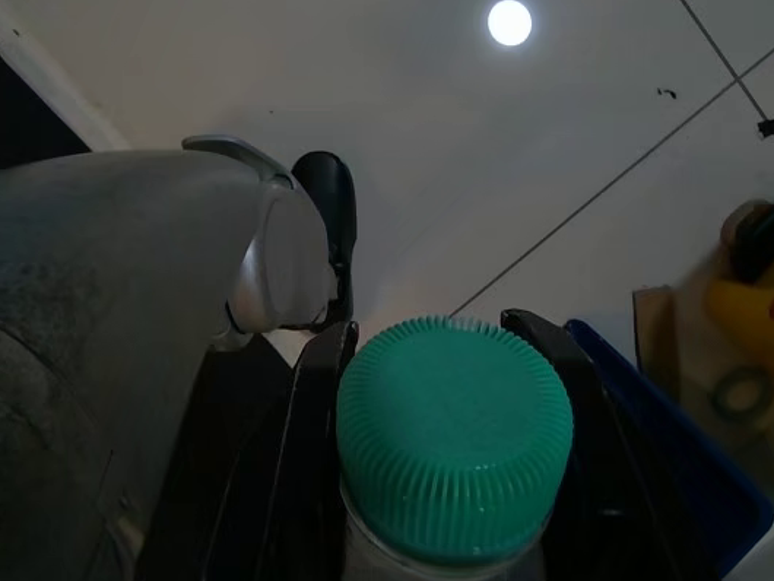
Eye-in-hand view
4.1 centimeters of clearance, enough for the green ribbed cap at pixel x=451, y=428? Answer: Yes.
